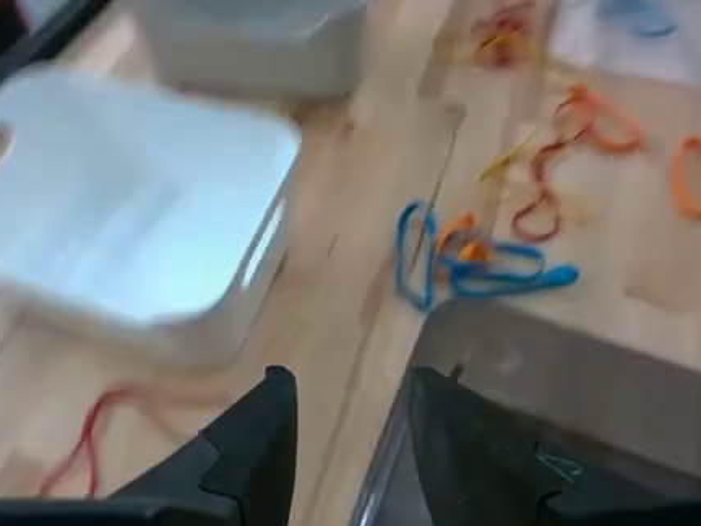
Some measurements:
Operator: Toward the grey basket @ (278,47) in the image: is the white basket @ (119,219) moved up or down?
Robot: up
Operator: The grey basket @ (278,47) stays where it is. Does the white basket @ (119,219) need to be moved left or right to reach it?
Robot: right
